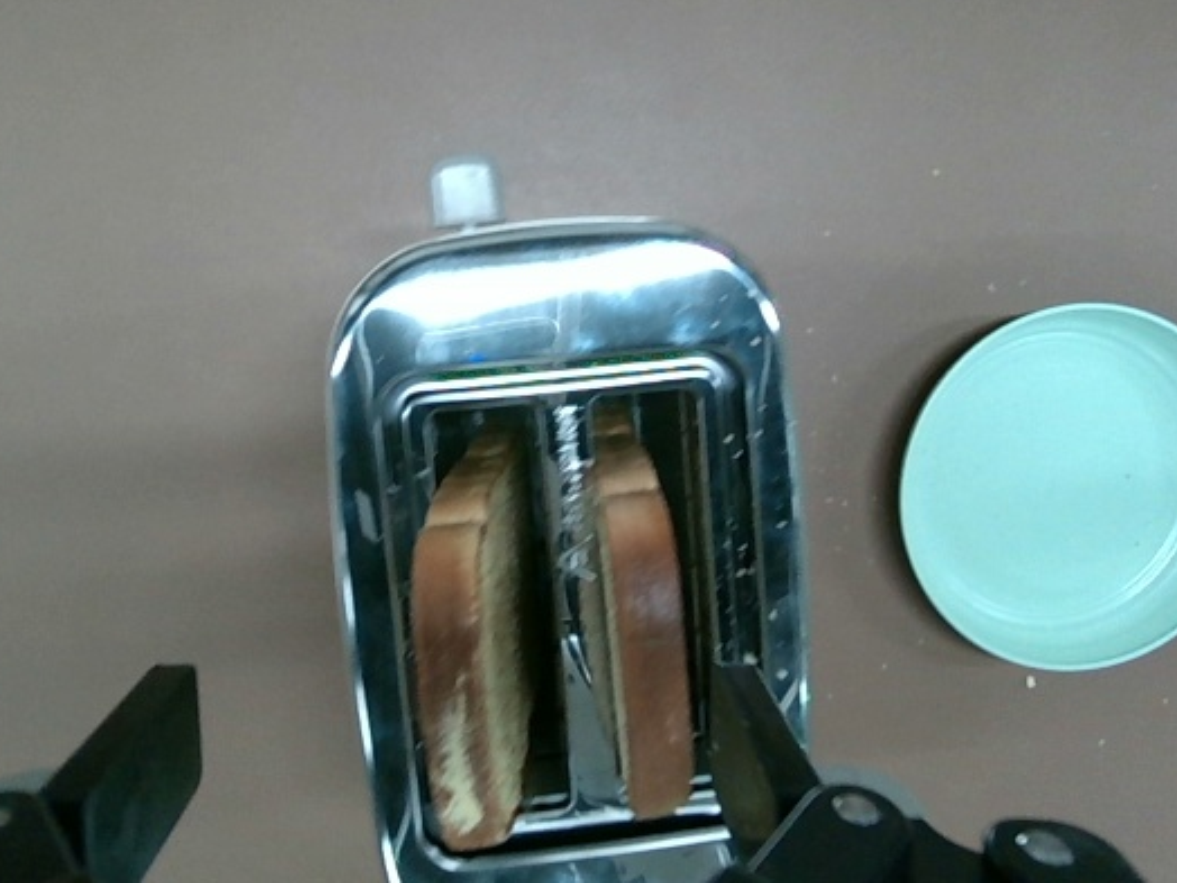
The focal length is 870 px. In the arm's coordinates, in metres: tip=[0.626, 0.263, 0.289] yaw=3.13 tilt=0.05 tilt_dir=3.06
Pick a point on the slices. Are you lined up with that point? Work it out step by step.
Slices: at (484, 661)
Spot straight below the gripper: (463, 553)
Offset right in the image ≈ 0.005 m
Offset up in the image ≈ -0.029 m
Image right, in the arm's axes = (cos(yaw), sin(yaw)) = (cos(3.13), sin(3.13)) = (-1.000, 0.012)
Image up, in the arm's axes = (-sin(yaw), cos(yaw)) = (-0.012, -1.000)
Move = offset right · image right + offset up · image up = 0.005 · (-1.000, 0.012) + (-0.029) · (-0.012, -1.000) = (-0.005, 0.029) m
Goal = tip + move = (0.626, 0.263) + (-0.005, 0.029) = (0.621, 0.292) m
Length of the move = √((-0.005)² + 0.029²) = 0.029 m
Lined up (within 0.02 m)? 0.029 ≥ 0.02, so no
